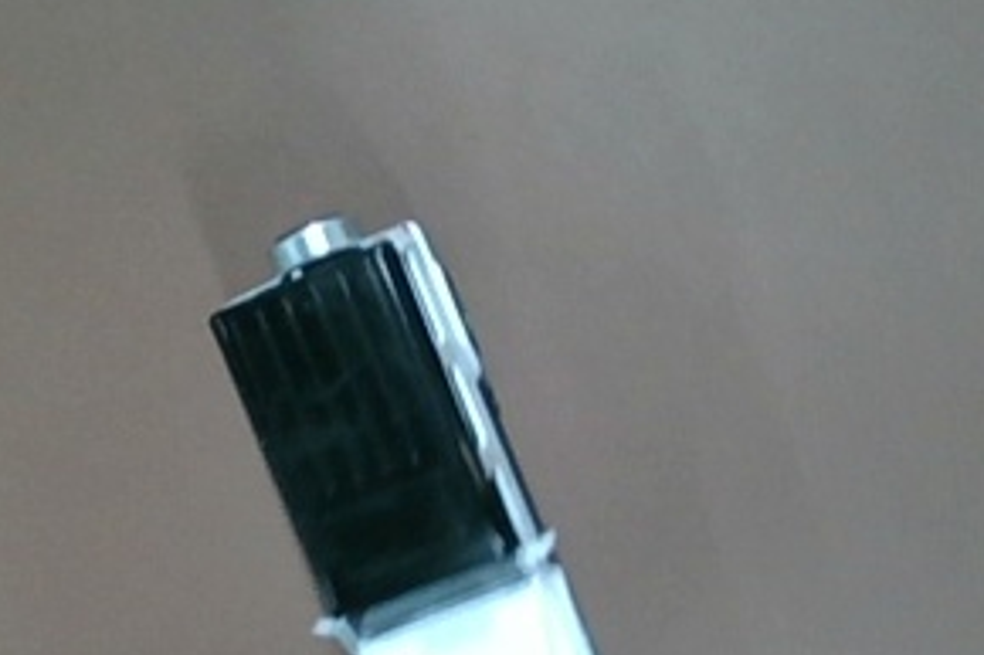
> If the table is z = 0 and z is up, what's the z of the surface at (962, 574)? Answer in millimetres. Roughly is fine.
~0 millimetres
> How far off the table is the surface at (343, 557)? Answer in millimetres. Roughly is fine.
~23 millimetres
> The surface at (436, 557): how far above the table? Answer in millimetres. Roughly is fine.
~23 millimetres
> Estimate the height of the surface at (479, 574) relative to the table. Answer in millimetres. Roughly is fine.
~21 millimetres
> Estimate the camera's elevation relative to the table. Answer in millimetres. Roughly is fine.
~296 millimetres
